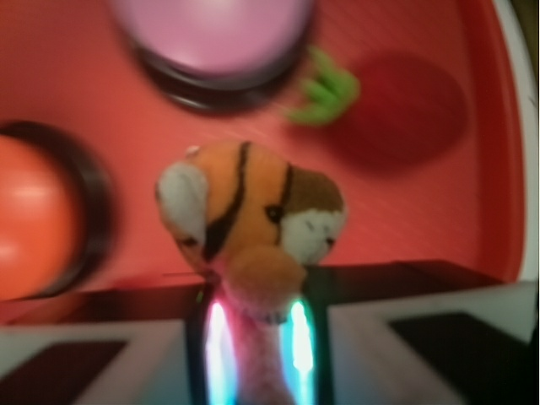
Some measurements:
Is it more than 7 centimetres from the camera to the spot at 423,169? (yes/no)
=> Yes.
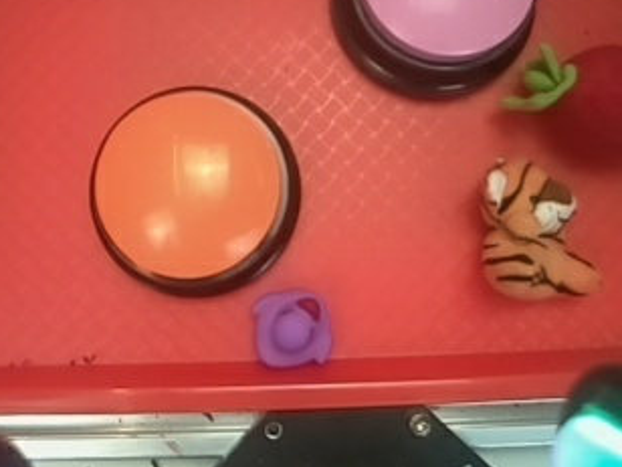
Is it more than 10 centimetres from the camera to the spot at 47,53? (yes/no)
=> Yes.
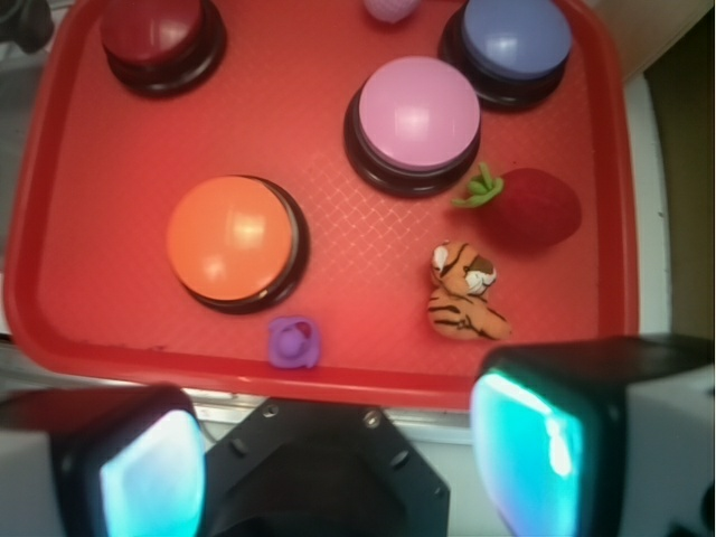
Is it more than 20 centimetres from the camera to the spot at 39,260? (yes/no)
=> Yes.
